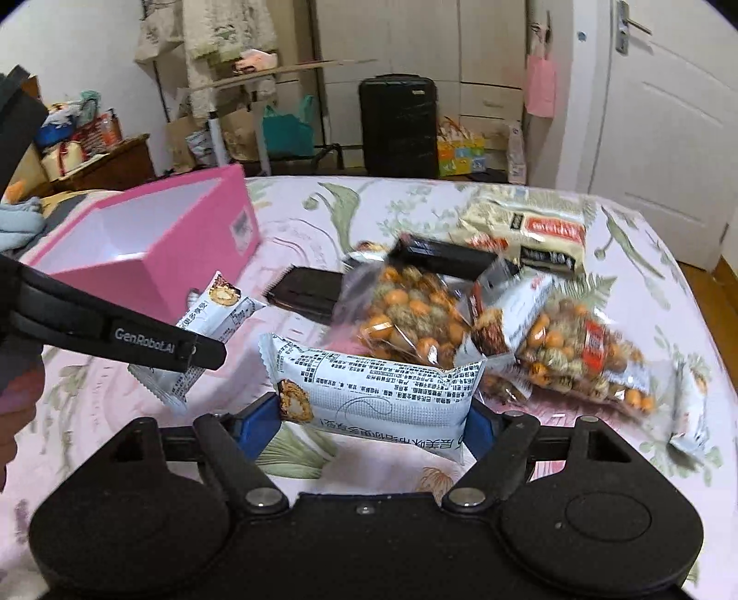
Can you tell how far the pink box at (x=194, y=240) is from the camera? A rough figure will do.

approx. 29 cm

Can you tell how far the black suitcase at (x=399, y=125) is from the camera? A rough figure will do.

approx. 143 cm

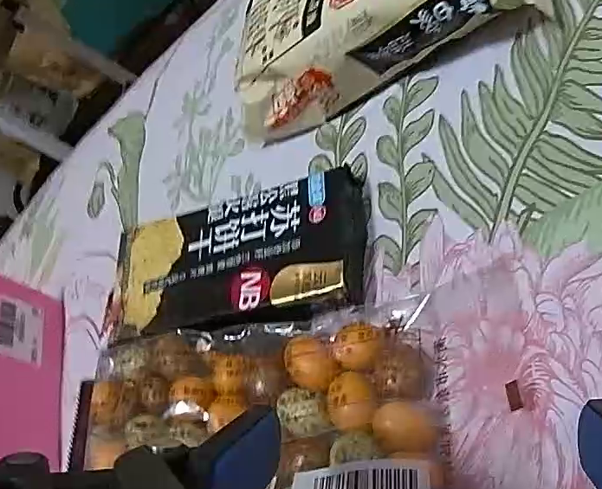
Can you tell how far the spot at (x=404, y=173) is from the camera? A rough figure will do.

approx. 23 cm

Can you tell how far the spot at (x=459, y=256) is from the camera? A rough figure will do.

approx. 20 cm

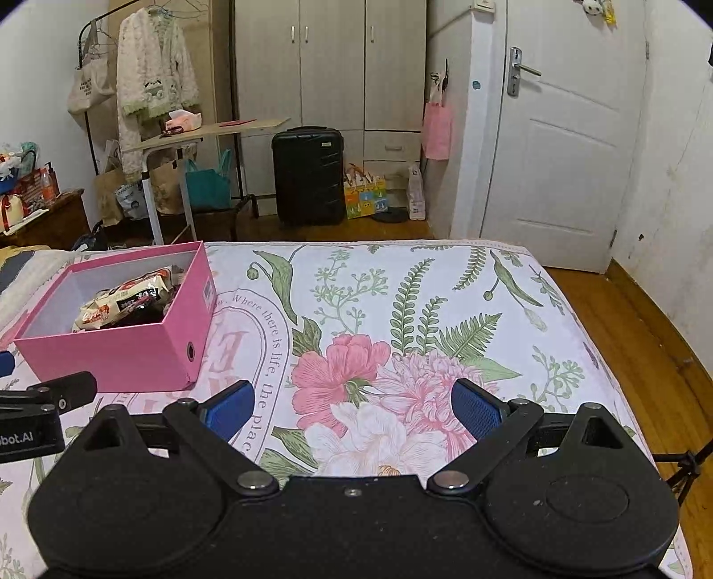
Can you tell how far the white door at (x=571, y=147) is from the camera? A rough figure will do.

approx. 114 cm

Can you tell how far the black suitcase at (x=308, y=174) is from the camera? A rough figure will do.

approx. 162 cm

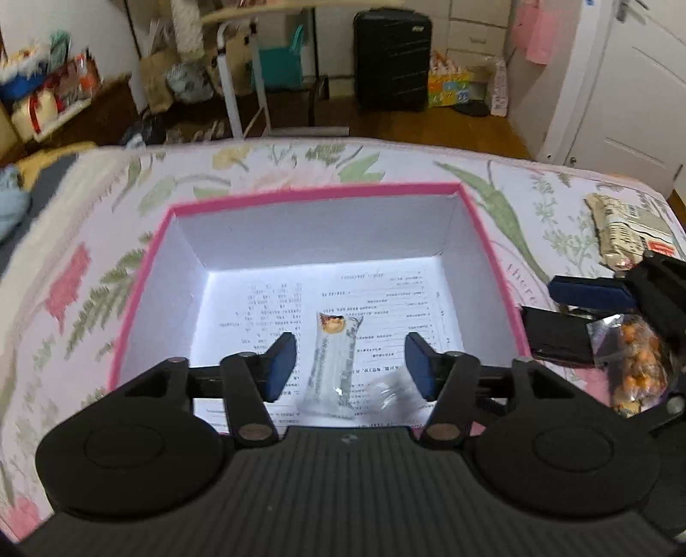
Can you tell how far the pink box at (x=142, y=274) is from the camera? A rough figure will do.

approx. 24 cm

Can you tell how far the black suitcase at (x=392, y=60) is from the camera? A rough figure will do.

approx. 127 cm

